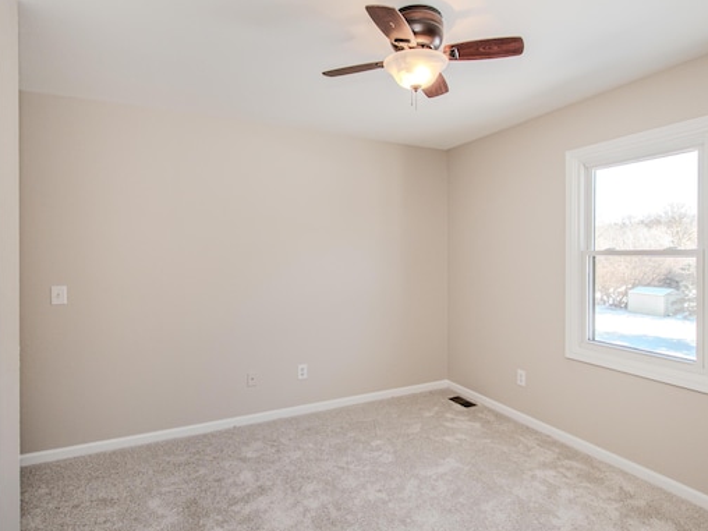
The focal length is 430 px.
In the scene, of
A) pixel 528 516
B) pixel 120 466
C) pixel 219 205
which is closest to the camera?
pixel 528 516

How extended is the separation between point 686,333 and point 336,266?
2583 mm

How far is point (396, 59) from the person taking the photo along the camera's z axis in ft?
5.89

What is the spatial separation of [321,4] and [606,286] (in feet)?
8.33

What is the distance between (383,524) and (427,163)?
3.17 meters

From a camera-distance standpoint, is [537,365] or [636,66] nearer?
[636,66]

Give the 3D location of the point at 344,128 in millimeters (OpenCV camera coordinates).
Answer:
(-72, -1177, 3661)

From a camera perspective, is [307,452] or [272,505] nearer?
[272,505]

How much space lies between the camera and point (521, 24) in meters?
1.97

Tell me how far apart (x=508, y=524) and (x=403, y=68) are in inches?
89.6

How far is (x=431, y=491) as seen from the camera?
2481mm

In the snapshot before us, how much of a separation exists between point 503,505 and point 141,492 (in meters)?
2.06

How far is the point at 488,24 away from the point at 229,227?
235 cm

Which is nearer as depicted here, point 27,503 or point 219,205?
point 27,503

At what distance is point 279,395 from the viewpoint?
365 cm

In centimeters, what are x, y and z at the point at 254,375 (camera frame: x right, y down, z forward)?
(-81, 90, 356)

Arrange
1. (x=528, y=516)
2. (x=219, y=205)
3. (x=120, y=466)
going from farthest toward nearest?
(x=219, y=205)
(x=120, y=466)
(x=528, y=516)

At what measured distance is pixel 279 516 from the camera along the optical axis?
90.0 inches

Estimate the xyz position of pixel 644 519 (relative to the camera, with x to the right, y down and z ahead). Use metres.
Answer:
(1.51, 1.31, 2.16)

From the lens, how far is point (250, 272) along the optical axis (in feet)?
11.6

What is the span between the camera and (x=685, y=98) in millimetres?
2303

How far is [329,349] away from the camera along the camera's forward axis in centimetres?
384

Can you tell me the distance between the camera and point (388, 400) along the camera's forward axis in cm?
400
